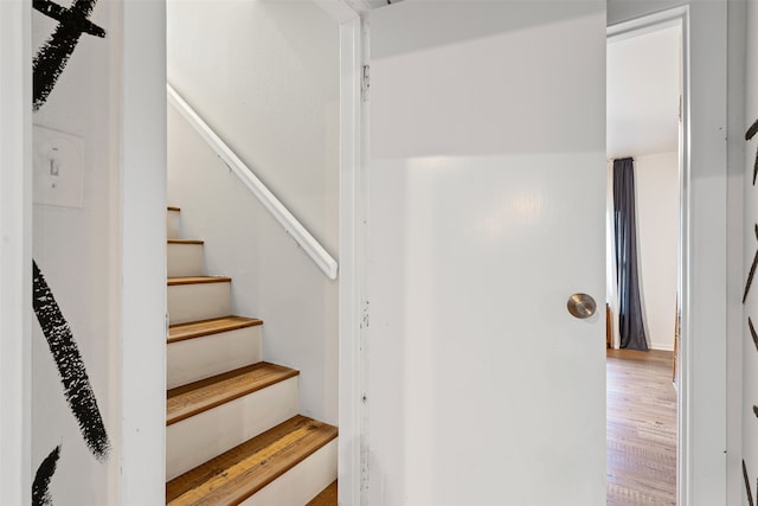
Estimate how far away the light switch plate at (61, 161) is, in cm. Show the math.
Edges: (58, 131), (58, 206)
Real size ≈ 11.7 cm
Size in the image = 206 - 131 = 75 px
Focal length ≈ 380 px
Depth = focal length * real size / size in the image = 380 * 11.7 / 75 = 59.3 cm
